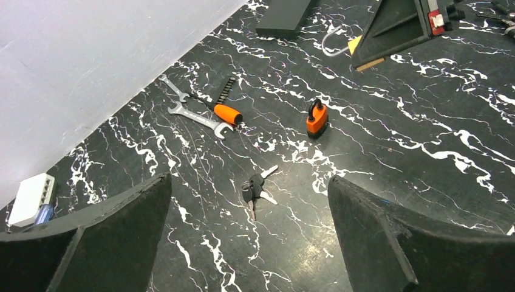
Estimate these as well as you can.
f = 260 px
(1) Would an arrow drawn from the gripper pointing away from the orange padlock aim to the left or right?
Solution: left
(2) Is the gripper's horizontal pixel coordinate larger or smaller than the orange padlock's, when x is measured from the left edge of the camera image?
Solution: smaller
